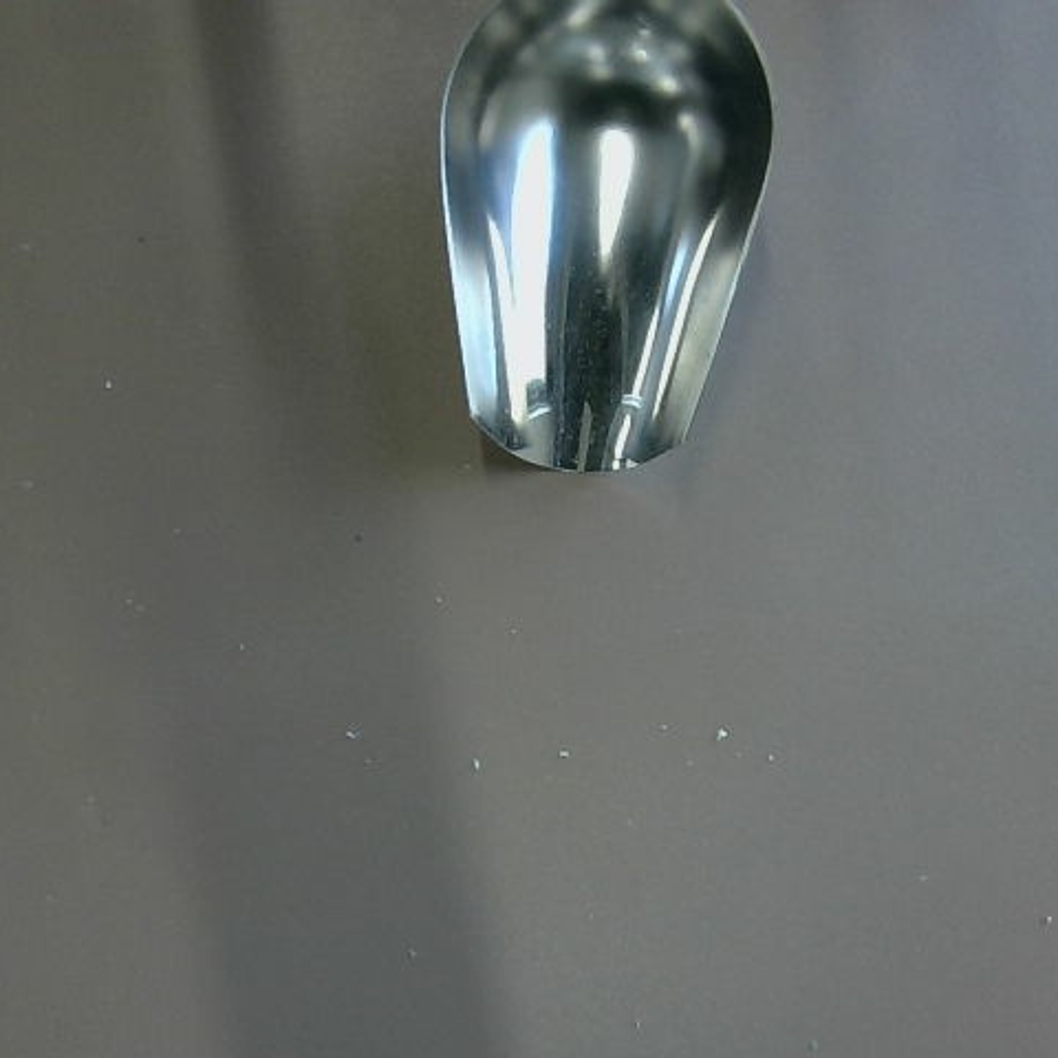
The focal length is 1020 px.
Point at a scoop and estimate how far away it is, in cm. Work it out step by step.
Pixel: (598, 221)
Edge pixels: (446, 236), (750, 236)
Span in the image = 750 − 446 = 304 px
Physical span ≈ 9.1 cm
Depth = focal length × physical span ÷ span in the image = 1020 × 9.1 ÷ 304 = 30.5 cm
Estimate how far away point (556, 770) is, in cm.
33.5
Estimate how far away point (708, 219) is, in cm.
30.6
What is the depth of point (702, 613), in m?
0.333
